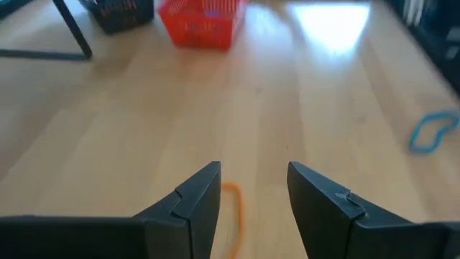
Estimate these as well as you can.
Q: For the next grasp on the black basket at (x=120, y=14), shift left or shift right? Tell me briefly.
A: Looks like left.
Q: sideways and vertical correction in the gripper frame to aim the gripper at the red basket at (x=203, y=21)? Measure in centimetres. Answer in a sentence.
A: It's 4.9 cm left and 8.8 cm up in the gripper's frame.
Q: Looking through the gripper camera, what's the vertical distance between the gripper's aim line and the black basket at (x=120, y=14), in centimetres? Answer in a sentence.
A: You need 10.5 cm up.
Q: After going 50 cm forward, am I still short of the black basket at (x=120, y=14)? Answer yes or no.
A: No.
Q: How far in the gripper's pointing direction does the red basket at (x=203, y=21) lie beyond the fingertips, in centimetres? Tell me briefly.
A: Roughly 24.6 cm.
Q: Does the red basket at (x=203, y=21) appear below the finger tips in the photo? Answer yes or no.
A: No.
